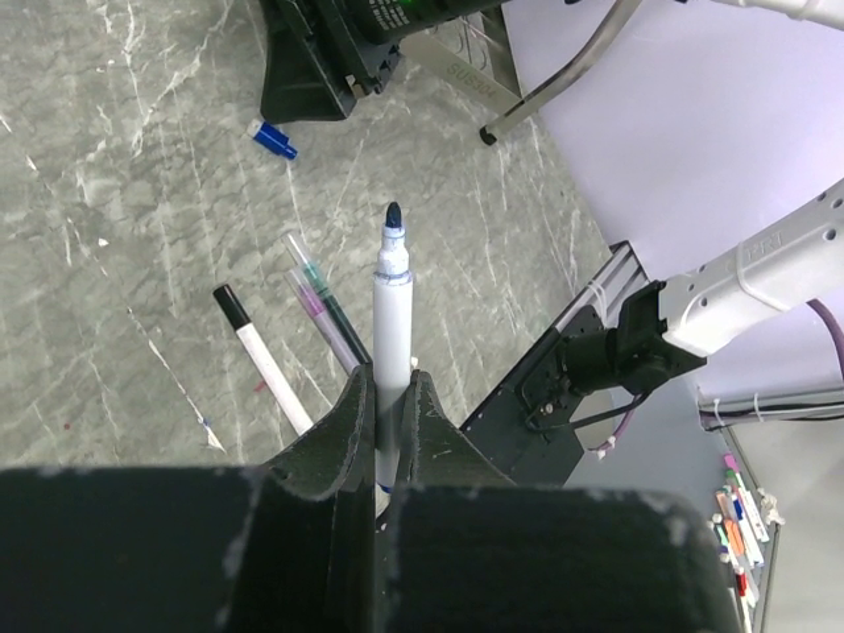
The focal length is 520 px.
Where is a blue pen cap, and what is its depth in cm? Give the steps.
Location: (261, 132)
Edge pixels: (250, 124), (296, 155)
Span in pixels = sqrt((296 - 250)**2 + (155 - 124)**2) = 55 px
True span ~ 4.2 cm
Distance from the camera = focal length * true span / span in pixels = 520 * 4.2 / 55 = 39.7 cm
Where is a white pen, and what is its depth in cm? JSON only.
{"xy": [393, 277], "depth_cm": 10.9}
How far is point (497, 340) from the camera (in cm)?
52.3
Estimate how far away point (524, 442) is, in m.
0.50
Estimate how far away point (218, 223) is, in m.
0.36
